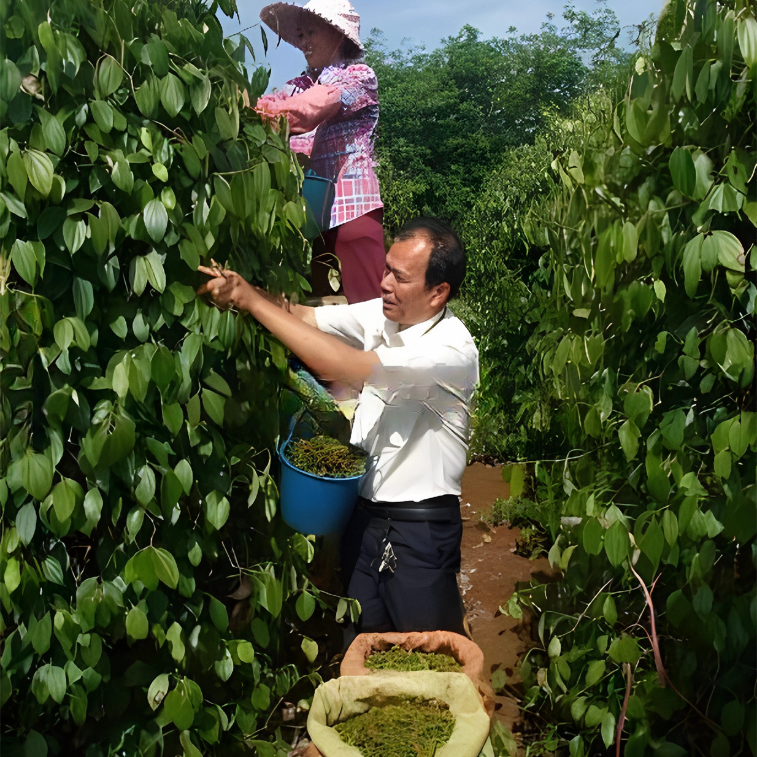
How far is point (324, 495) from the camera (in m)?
1.895
